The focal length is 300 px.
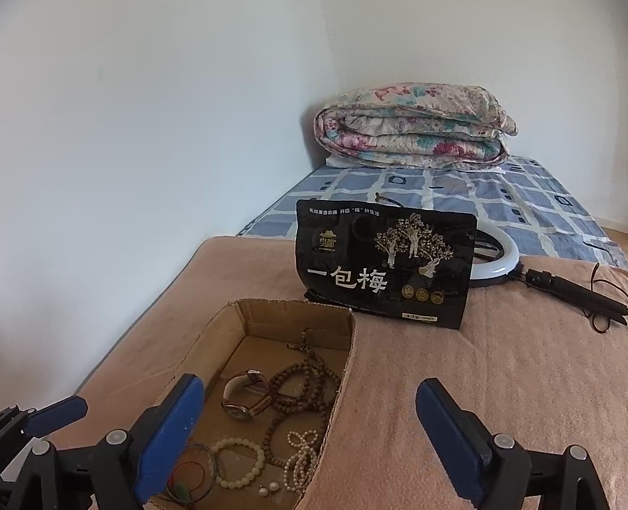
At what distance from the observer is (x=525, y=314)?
0.346 meters

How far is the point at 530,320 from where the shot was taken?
33.4 cm

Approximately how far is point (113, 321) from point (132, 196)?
226mm

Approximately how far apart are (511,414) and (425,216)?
24.4cm

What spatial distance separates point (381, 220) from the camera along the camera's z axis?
0.358 meters

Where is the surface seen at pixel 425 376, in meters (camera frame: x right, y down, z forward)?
(0.127, 0.134, 0.298)

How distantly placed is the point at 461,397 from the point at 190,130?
67.5cm

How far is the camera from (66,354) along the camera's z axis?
33.0cm

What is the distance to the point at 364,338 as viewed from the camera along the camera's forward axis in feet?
1.200

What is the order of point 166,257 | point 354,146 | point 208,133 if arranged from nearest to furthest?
point 166,257, point 208,133, point 354,146

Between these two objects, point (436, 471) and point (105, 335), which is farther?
point (105, 335)

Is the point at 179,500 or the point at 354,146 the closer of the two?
the point at 179,500

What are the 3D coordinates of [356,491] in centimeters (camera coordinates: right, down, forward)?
(4.0, 20.7, 19.9)

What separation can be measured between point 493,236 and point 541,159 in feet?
3.851

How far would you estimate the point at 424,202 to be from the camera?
2.424ft

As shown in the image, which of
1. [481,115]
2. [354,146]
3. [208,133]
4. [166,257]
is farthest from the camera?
[354,146]

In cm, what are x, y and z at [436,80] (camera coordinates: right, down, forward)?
(59.9, -88.5, 120.4)

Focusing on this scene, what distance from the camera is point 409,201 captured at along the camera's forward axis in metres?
0.752

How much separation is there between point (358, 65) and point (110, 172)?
1347 millimetres

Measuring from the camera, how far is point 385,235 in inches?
14.22

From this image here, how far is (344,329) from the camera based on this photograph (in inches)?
13.22

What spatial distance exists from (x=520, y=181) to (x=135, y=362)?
1224 mm

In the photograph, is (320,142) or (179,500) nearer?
(179,500)
